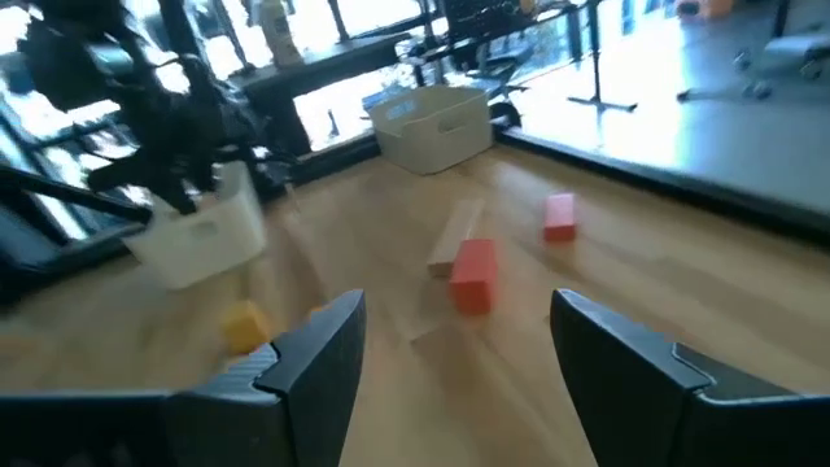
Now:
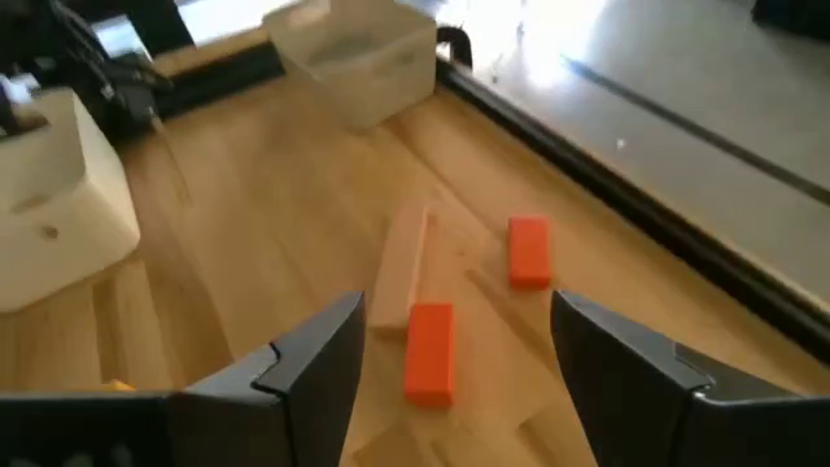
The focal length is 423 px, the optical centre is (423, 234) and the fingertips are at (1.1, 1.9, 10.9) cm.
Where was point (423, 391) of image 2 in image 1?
[466, 281]
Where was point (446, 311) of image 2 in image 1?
[488, 243]
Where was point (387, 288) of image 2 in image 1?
[443, 245]
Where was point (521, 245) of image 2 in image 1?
[553, 211]
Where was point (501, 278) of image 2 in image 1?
[537, 236]
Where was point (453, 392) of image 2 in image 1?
[490, 288]
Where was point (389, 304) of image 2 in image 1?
[444, 254]
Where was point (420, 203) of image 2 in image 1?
[474, 200]
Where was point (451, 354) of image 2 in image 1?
[489, 265]
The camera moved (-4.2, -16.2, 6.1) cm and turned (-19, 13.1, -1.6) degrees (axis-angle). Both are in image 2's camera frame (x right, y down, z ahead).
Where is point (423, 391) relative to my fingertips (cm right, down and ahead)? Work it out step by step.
In image 1: (466, 281)
Lens distortion: small
With the camera's turn undone = (466, 281) rotated by (19, -13.1, 1.6) degrees = (368, 138)
Parallax in y = 138 - 391 = -253 px
Pixels from centre = 138 - 234 = -96 px
Depth = (focal length · move down - pixels from centre · move ahead) / parallax = (423 · (-16.2) - (-96) · 6.1) / (-253) = (-6852.6 - (-585.6)) / (-253) = -6267 / (-253) = 24.8 cm
Right of the camera = (x - centre x) · depth / focal length = (423 - 423) · 24.8 / 423 = 0.0 cm
Down from the camera = (y - centre y) · depth / focal length = (391 - 234) · 24.8 / 423 = 9.2 cm
From the fingertips = (right, down, depth) - fingertips = (0.0, 9.2, 24.8) - (1.1, 1.9, 10.9) = (-1.1, 7.3, 13.9) cm
Between the fingers? no
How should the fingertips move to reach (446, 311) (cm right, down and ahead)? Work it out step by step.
In image 1: (488, 243)
Lens distortion: small
With the camera's turn undone = (488, 243) rotated by (19, -13.1, 1.6) degrees = (392, 99)
Parallax in y = 99 - 311 = -212 px
Pixels from centre = 99 - 234 = -135 px
Depth = (focal length · move down - pixels from centre · move ahead) / parallax = (423 · (-16.2) - (-135) · 6.1) / (-212) = (-6852.6 - (-823.5)) / (-212) = -6029.1 / (-212) = 28.4 cm
Right of the camera = (x - centre x) · depth / focal length = (446 - 423) · 28.4 / 423 = 1.5 cm
Down from the camera = (y - centre y) · depth / focal length = (311 - 234) · 28.4 / 423 = 5.2 cm
From the fingertips = (right, down, depth) - fingertips = (1.5, 5.2, 28.4) - (1.1, 1.9, 10.9) = (0.4, 3.3, 17.5) cm
Between the fingers? no
